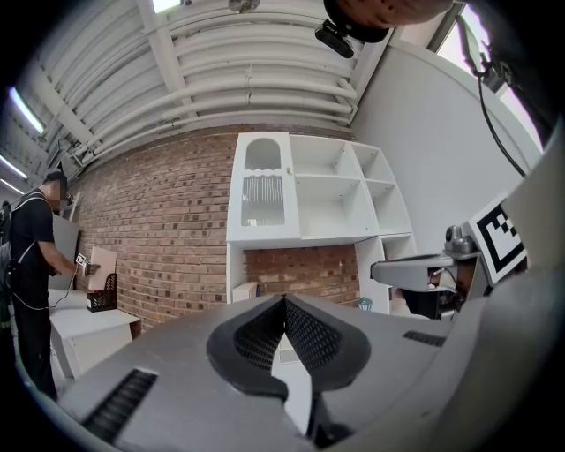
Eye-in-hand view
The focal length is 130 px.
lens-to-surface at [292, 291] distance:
76 cm
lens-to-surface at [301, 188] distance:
75 cm
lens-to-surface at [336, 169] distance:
92 cm
